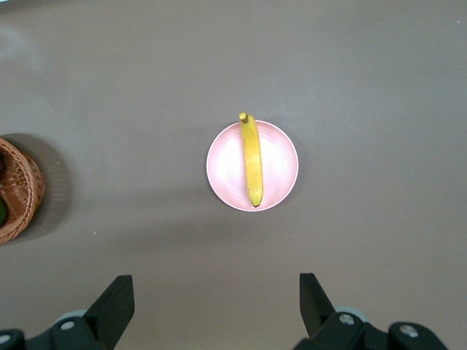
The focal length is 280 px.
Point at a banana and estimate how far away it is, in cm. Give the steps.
Location: (252, 160)
Edge pixels: (247, 114), (257, 206)
Apparent size = √((257 - 247)² + (206 - 114)²) = 93 px
True size ≈ 18.7 cm
Distance = focal length · true size / apparent size = 280 · 18.7 / 93 = 56.3 cm
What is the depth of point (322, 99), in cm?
60.6
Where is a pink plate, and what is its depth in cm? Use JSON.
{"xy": [281, 164], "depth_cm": 61.2}
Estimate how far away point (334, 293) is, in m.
0.64
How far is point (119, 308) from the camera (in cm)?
13.0
